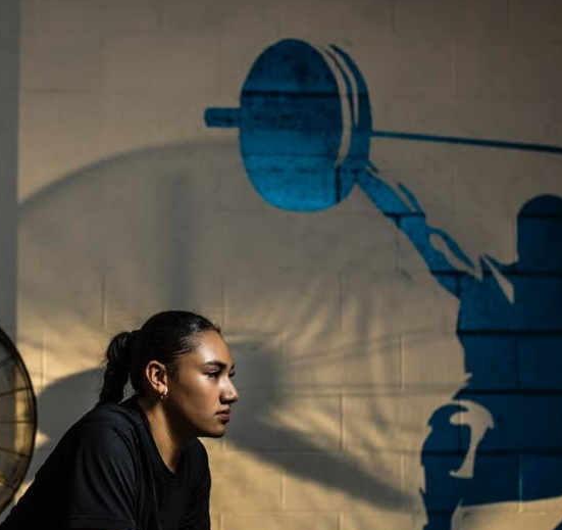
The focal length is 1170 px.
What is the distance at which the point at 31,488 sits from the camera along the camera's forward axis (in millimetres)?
2430

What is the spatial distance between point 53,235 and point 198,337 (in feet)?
4.28

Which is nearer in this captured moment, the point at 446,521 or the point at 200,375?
the point at 200,375

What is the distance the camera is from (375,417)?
377 cm

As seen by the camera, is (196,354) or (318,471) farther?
(318,471)

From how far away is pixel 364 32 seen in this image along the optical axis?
12.9ft

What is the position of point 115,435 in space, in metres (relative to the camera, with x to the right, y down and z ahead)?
(-0.34, 0.35, 2.36)

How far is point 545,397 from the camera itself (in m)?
3.80

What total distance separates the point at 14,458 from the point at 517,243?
1751 mm

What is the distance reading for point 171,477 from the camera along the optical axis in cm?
253

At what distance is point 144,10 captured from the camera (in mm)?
3897

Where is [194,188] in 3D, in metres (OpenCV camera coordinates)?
(-0.28, -0.25, 3.83)

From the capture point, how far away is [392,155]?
388 cm

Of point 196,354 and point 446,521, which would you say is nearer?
point 196,354

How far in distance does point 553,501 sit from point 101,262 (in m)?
1.65

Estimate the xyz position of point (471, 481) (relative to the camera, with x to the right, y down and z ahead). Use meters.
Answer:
(0.62, 0.70, 3.74)

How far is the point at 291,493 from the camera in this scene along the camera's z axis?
12.2 ft

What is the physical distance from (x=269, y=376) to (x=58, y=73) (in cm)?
121

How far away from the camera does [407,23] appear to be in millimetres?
3950

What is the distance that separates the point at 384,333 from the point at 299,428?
0.41m

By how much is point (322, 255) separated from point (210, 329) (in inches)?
47.7
